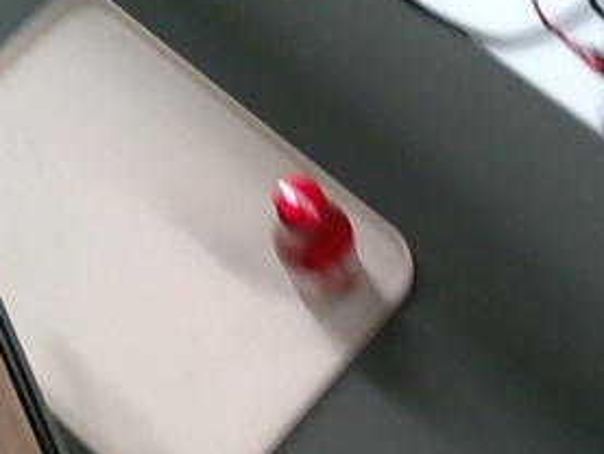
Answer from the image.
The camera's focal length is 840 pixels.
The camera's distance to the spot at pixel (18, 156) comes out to 70 cm.
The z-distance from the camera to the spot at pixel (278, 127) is 69 cm.
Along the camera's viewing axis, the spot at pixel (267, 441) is 62 cm out.
